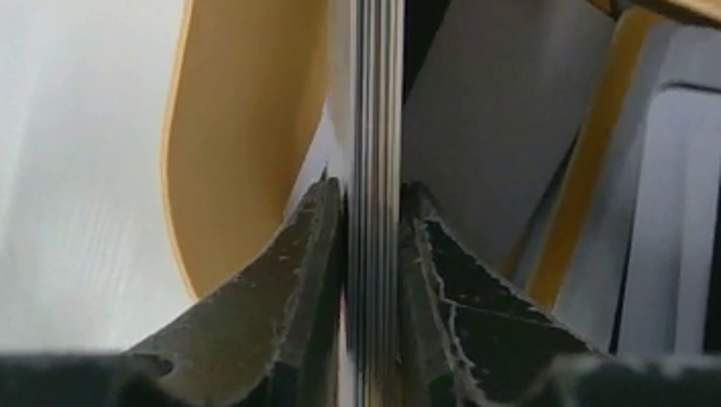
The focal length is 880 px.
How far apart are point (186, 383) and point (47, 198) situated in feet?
0.913

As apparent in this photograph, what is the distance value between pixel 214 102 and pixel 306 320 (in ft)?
0.354

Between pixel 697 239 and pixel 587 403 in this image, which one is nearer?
pixel 587 403

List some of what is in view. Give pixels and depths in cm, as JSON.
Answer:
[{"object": "tray", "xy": [231, 55], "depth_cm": 18.5}]

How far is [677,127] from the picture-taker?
0.109 metres

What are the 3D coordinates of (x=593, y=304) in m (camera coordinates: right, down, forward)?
(0.036, 0.015, 0.139)

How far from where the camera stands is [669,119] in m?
0.109

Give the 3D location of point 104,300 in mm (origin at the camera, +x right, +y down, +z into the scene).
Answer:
(-88, 32, 311)

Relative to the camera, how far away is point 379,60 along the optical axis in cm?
13.0

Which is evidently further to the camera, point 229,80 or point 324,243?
point 229,80

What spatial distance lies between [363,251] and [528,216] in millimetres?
35

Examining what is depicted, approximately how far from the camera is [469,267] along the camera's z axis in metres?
0.103

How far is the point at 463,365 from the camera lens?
0.076 metres

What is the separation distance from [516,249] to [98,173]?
0.187 meters

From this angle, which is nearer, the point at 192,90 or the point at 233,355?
the point at 233,355

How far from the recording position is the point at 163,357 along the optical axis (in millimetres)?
78

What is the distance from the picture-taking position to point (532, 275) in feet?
0.497

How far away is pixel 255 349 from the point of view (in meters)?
0.081
